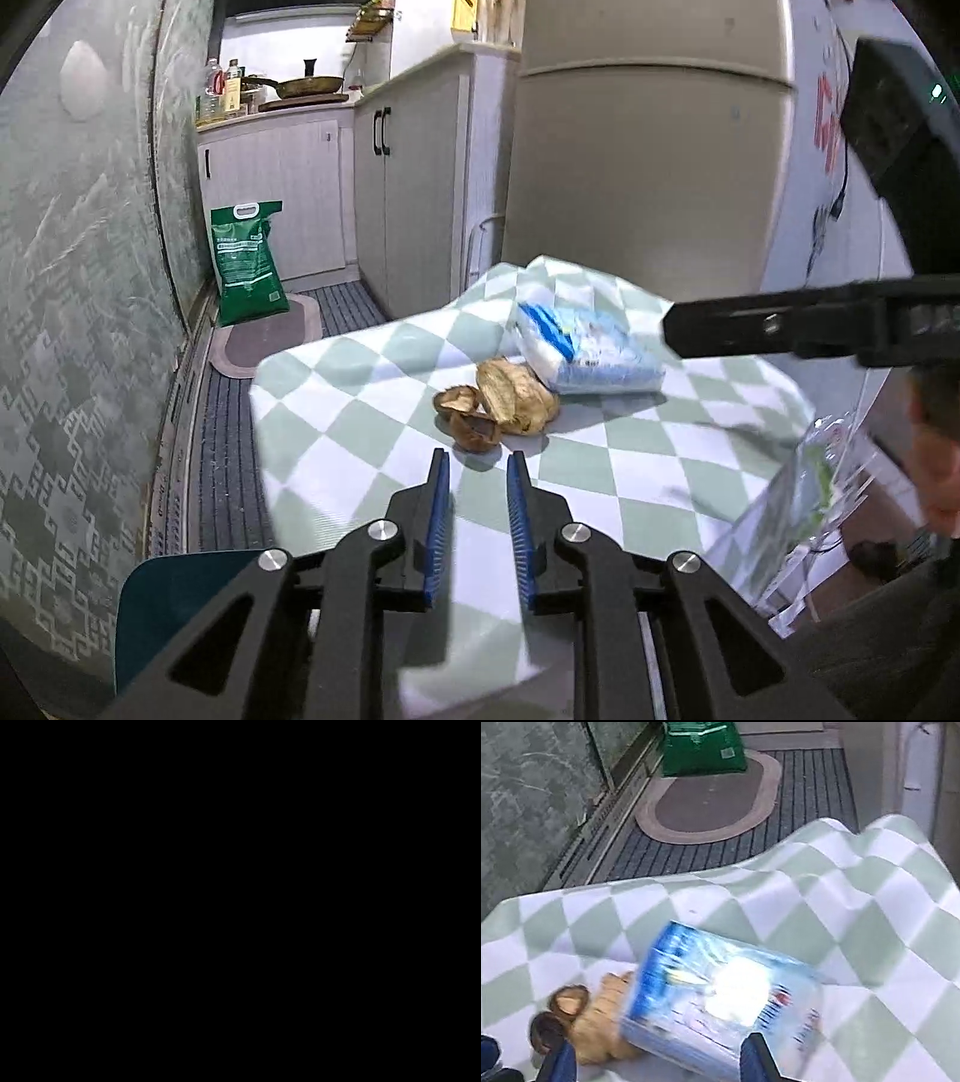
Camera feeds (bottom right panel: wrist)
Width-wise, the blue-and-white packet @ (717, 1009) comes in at 3 inches.
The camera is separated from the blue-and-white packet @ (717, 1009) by 7 inches.
